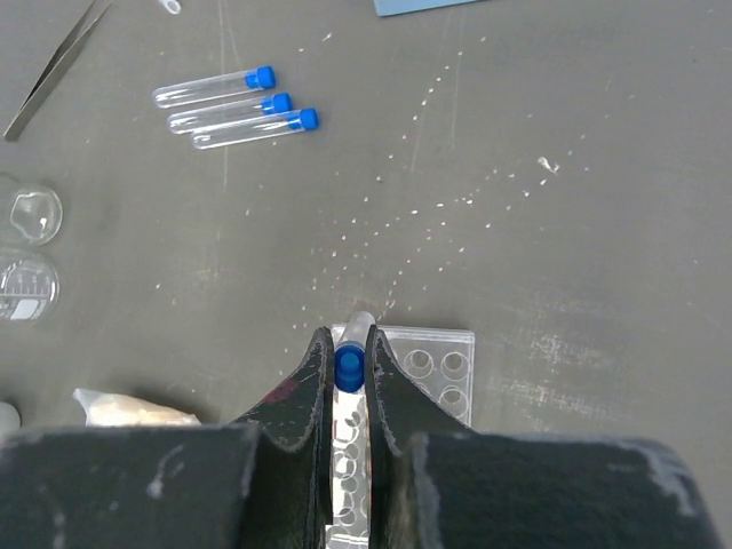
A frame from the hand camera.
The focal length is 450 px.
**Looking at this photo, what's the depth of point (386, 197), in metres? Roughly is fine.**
0.28

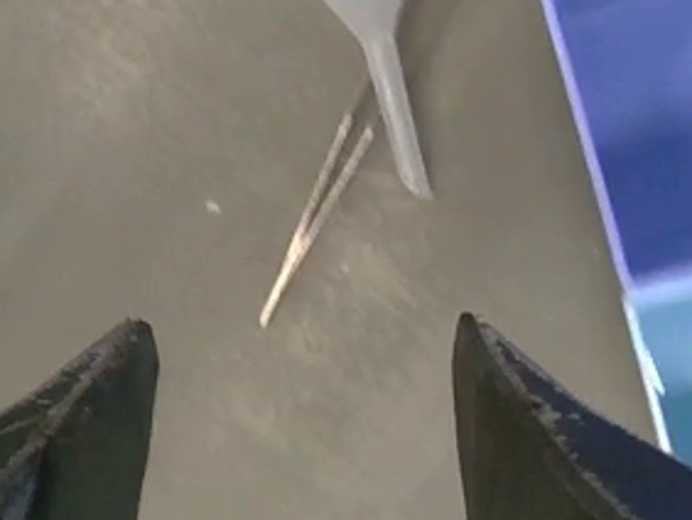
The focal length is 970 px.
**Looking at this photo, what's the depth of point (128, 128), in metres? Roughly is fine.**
0.32

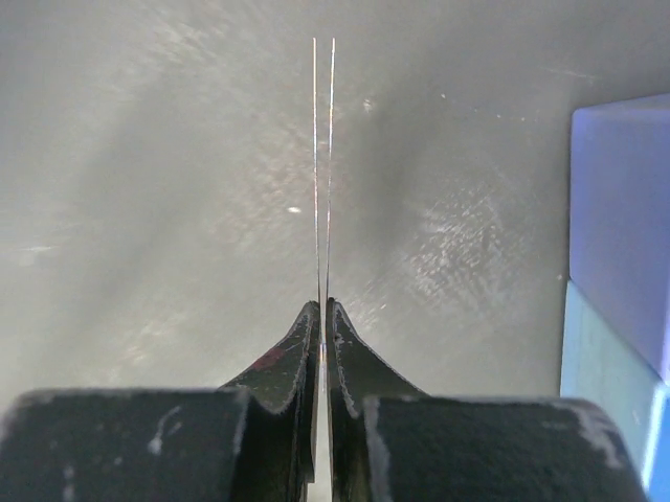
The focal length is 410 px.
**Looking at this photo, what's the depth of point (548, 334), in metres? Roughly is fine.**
0.19

